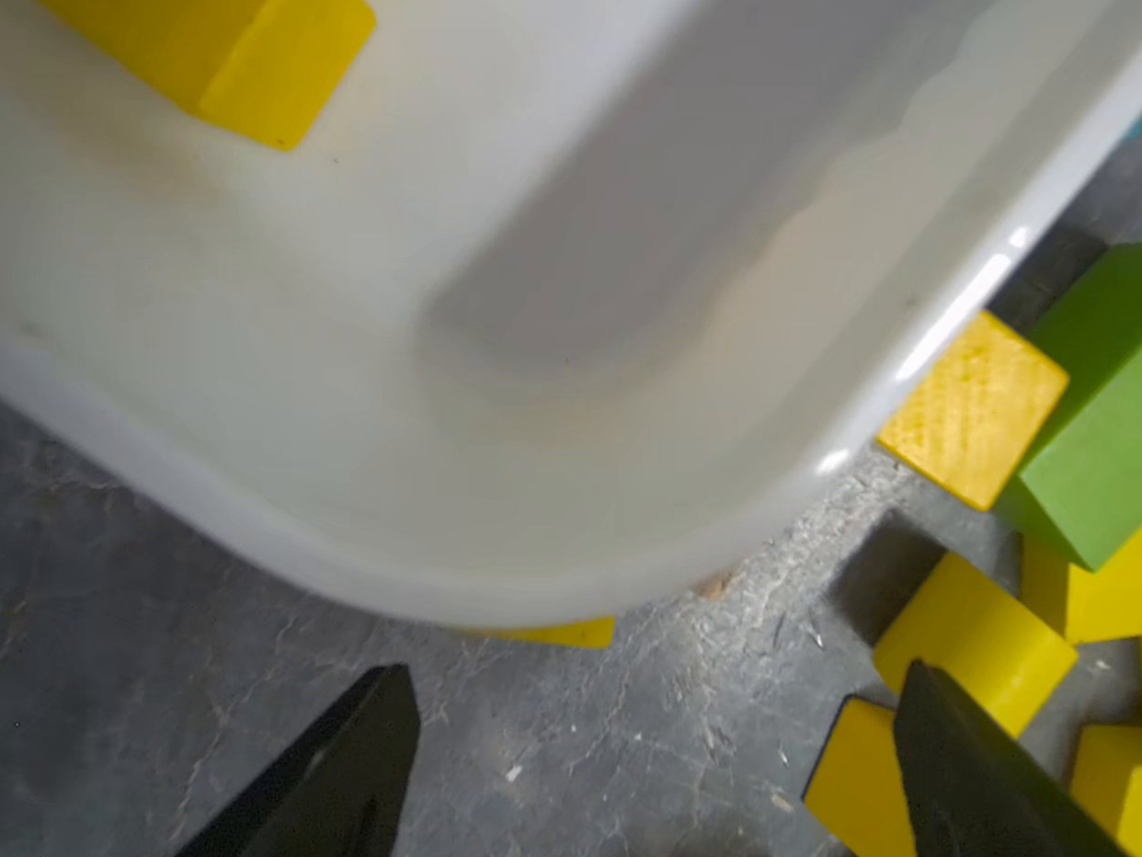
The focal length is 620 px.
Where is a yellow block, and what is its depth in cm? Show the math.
Position in the image: (966, 425)
Edges: (930, 478), (1027, 341)
Span in the image = sqrt((1027 - 930)^2 + (478 - 341)^2) = 168 px
Physical span ≈ 2.9 cm
Distance = focal length * physical span / span in the image = 620 * 2.9 / 168 = 10.7 cm
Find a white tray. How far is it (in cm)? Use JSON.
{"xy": [494, 352], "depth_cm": 12.2}
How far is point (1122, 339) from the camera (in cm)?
12.0
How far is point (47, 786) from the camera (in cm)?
12.5
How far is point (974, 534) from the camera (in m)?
0.15
